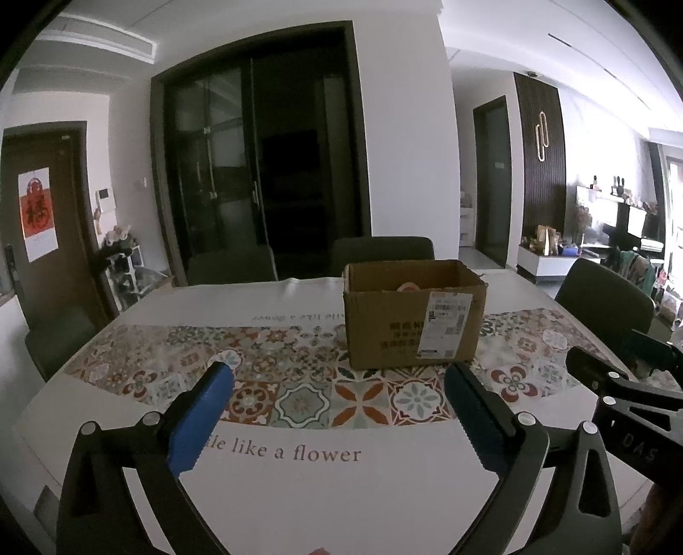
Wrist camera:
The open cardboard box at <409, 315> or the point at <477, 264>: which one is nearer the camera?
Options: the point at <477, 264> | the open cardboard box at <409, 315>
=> the open cardboard box at <409, 315>
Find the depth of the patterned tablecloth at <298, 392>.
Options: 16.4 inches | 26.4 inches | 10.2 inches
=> 16.4 inches
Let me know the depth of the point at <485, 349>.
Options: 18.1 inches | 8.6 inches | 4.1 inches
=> 18.1 inches
